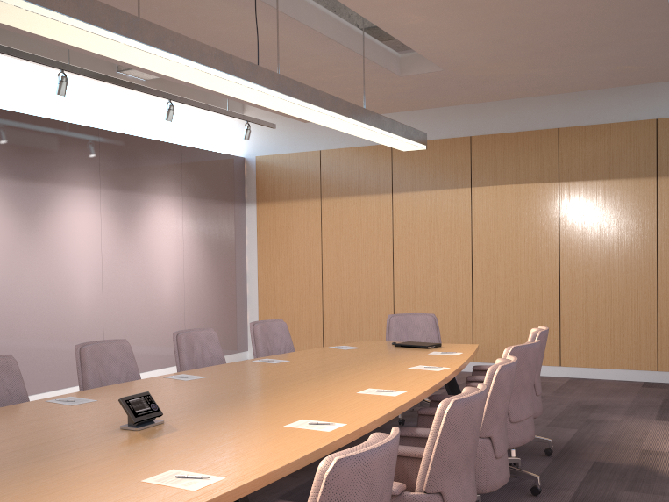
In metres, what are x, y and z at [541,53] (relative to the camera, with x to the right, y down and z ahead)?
(1.64, -1.57, 6.34)

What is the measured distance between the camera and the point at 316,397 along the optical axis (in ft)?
13.5

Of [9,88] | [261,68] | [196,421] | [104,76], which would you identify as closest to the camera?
[196,421]

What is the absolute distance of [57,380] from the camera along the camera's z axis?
8.21m

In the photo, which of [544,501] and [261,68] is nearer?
[261,68]

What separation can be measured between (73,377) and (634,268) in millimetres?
6561

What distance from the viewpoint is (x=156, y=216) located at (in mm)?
9780

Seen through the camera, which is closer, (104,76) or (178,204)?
(104,76)

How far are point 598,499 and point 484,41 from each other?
334 centimetres

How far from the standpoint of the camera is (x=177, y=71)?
3.75m

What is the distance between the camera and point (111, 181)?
357 inches

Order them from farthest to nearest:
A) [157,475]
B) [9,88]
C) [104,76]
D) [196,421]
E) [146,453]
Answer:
[9,88] → [104,76] → [196,421] → [146,453] → [157,475]

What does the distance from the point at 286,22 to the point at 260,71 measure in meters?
1.23

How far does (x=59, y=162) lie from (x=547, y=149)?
5.77 m

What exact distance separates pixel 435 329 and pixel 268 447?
4582mm

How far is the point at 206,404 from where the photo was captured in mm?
3935

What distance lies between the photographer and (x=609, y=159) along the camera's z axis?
9.43m

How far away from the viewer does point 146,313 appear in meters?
9.56

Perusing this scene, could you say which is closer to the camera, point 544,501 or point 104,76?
point 544,501

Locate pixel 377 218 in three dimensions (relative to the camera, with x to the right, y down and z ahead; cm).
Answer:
(58, -45, 1073)

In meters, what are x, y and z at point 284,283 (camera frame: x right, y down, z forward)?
(-0.74, 0.47, 11.36)

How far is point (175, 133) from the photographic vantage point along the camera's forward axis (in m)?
10.7

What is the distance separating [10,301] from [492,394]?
5585 mm
